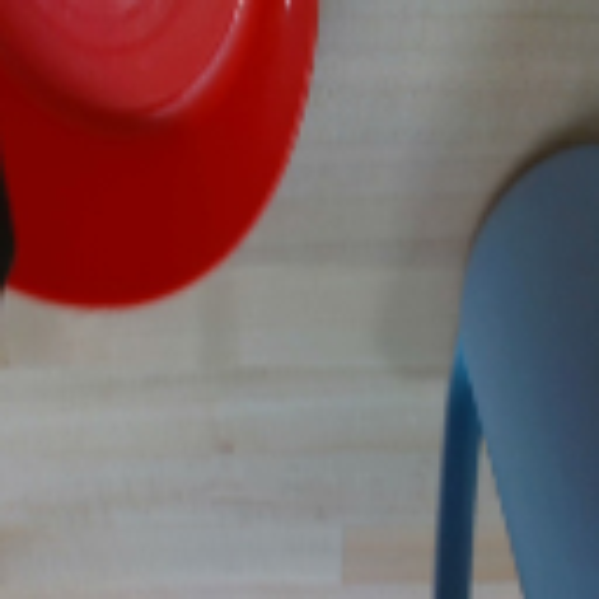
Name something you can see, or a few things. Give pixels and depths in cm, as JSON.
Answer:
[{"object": "blue cup", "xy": [535, 376], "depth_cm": 14.4}, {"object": "dish", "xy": [152, 142], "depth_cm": 16.9}]

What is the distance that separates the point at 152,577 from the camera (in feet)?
0.891

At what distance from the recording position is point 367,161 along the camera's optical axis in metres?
0.182

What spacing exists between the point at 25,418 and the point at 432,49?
0.180 m

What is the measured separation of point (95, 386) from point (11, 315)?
0.035 meters

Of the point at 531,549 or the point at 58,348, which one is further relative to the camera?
the point at 58,348

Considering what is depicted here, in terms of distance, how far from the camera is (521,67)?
0.173 meters

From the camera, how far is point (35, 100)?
16.6 cm

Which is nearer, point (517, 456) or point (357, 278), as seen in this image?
point (517, 456)

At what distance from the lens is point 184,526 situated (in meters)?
0.258

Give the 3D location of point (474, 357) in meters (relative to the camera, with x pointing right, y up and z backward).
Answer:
(0.053, -0.014, -0.177)

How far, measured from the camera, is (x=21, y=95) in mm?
164

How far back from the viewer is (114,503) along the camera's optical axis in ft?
0.822

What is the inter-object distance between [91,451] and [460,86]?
0.174 meters

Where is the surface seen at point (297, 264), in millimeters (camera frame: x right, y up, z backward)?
(-1, 9, -197)

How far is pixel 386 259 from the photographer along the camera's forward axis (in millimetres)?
197

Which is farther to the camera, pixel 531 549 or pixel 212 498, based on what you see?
pixel 212 498

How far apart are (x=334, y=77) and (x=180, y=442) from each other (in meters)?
0.127
